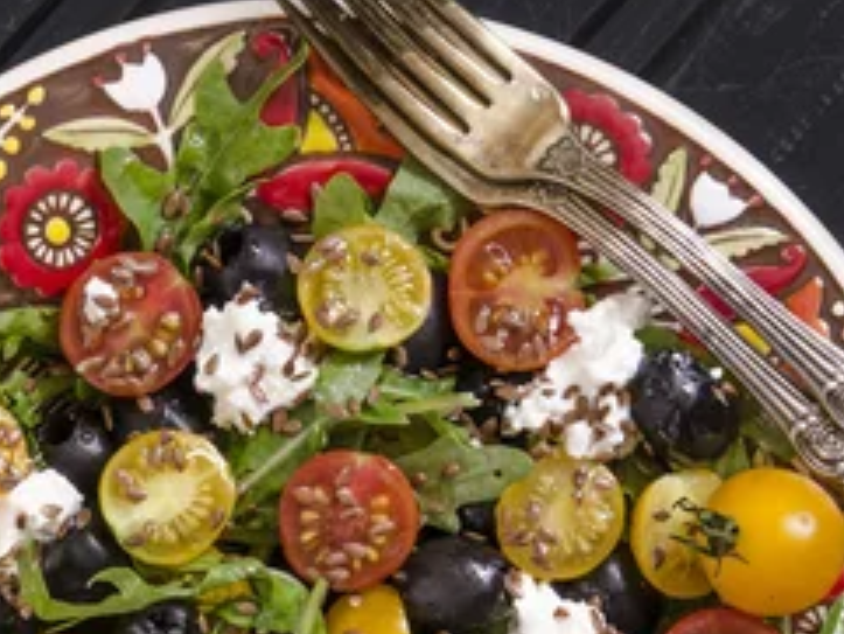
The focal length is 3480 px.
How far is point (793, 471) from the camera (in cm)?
69.6
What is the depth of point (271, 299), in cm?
69.6
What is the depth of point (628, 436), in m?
0.700
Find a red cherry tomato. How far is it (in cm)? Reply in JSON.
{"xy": [516, 288], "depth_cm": 69.5}
